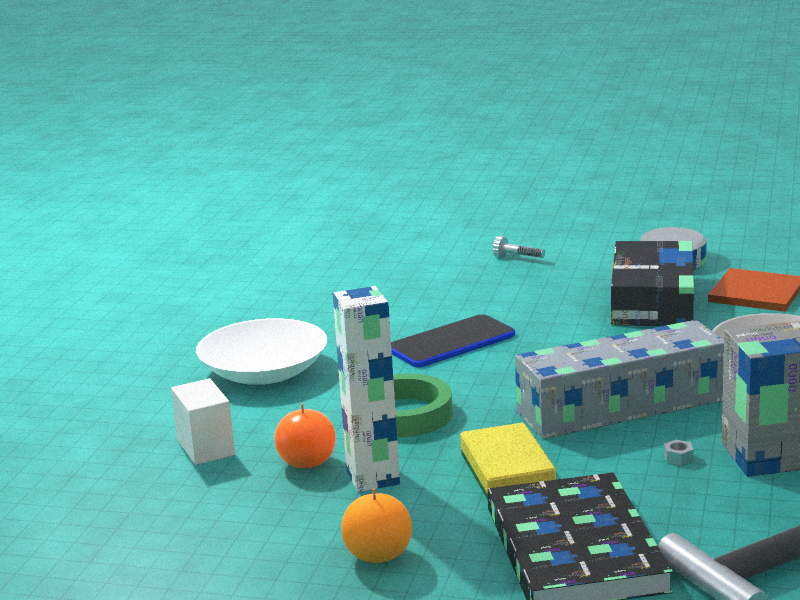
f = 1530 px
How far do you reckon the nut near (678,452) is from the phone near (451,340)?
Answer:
roughly 0.37 m
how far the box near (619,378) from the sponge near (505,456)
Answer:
roughly 0.16 m
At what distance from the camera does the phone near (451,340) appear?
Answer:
roughly 1.76 m
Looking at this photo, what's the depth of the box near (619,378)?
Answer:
roughly 1.54 m
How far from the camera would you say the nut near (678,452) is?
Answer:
roughly 1.47 m
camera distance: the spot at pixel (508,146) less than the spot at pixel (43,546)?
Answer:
no
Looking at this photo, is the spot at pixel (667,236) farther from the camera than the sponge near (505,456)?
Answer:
yes
